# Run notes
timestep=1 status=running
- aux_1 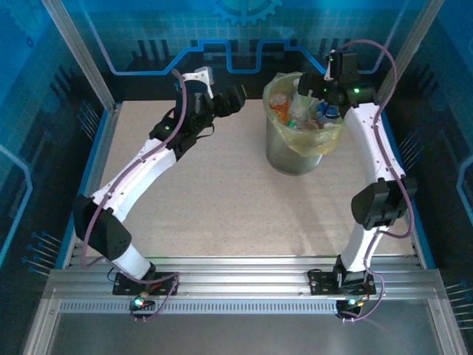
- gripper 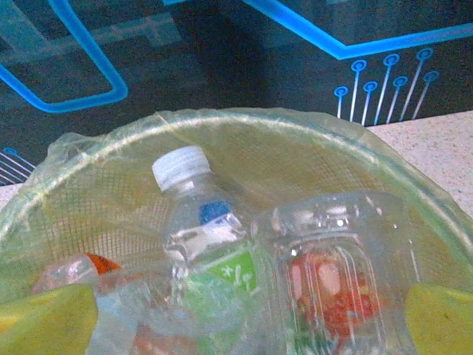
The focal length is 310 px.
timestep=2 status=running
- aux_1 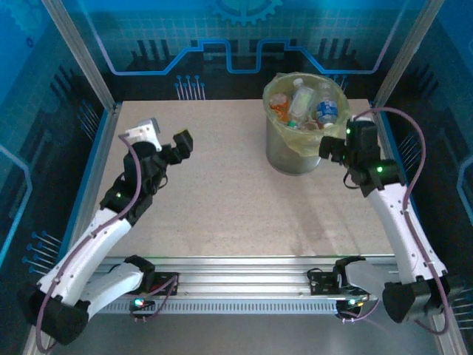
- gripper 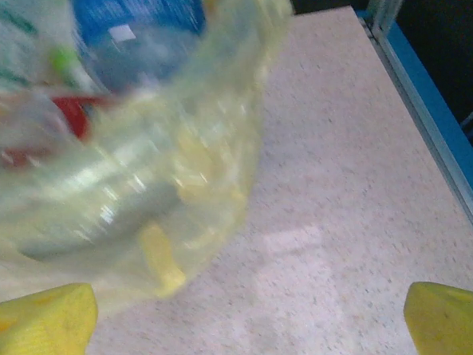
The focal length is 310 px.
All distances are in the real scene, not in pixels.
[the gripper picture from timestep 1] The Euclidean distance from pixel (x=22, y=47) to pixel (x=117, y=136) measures 245mm.
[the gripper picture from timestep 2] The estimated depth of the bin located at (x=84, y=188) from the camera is 104mm.
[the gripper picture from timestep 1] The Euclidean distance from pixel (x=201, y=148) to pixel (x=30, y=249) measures 114mm.
